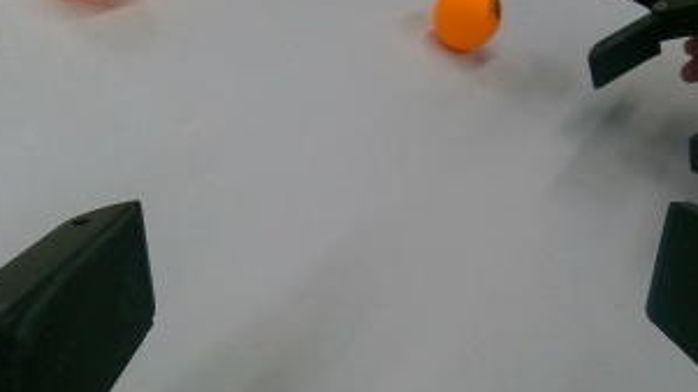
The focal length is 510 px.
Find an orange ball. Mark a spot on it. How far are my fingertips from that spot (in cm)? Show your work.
Where the fingertips would meet: at (390, 220), depth ≈ 11.2 cm
Orange ball: at (469, 8), depth ≈ 28.5 cm
Forward = object depth - fingertip depth = 28.5 - 11.2 = 17.3 cm
Right of the fingertips ≈ 6.1 cm
Down from the fingertips ≈ -11.7 cm
Distance = √(forward² + right² + down²) = √(17.3² + 6.1² + (-11.7)²) = 21.8 cm
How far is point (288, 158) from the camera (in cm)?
22.0
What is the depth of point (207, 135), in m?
0.216
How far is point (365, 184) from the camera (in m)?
0.223
